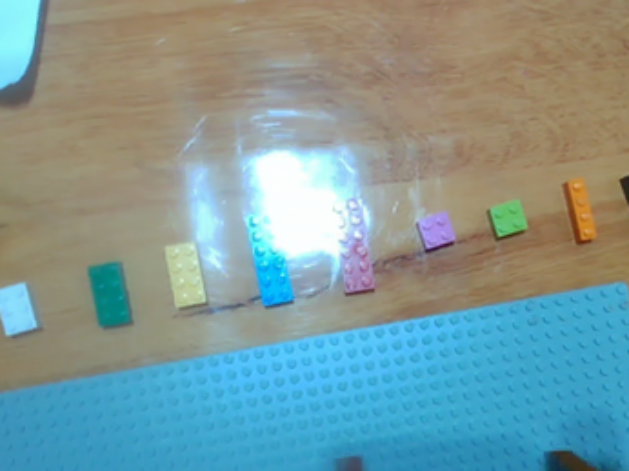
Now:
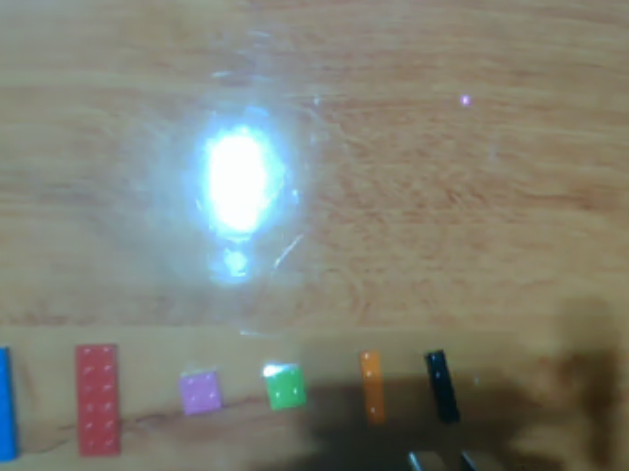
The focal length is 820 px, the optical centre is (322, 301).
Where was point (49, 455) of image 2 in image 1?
[319, 297]
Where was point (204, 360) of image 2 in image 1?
[434, 206]
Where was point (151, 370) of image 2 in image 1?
[391, 219]
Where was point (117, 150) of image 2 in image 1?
[342, 41]
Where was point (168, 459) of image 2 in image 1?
[414, 292]
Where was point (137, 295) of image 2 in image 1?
[372, 158]
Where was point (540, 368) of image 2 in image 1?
out of view
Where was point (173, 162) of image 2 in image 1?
[389, 46]
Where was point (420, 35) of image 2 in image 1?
out of view
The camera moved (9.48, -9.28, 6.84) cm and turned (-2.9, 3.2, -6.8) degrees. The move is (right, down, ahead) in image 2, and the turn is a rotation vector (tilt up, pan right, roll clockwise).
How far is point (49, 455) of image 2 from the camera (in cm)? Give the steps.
Same point in image 1: (319, 297)
Lens distortion: small
Corrected for the turn = (319, 297) rotated by (2.9, -3.2, 6.8) degrees = (276, 252)
Parallax in x = 276 - 49 = 227 px
Pixels from centre = 276 - 322 = -46 px
Depth = (focal length * move right - pixels from centre * move ahead) / parallax = (820 * 9.48 - (-46) * 6.84) / 227 = (7773.6 - (-314.64)) / 227 = 8088.24 / 227 = 35.6 cm
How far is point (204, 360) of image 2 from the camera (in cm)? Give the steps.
Same point in image 1: (434, 206)
Lens distortion: small
Corrected for the turn = (434, 206) rotated by (2.9, -3.2, 6.8) degrees = (401, 176)
Parallax in x = 401 - 204 = 197 px
Pixels from centre = 401 - 322 = 79 px
Depth = (focal length * move right - pixels from centre * move ahead) / parallax = (820 * 9.48 - 79 * 6.84) / 197 = (7773.6 - 540.36) / 197 = 7233.24 / 197 = 36.7 cm
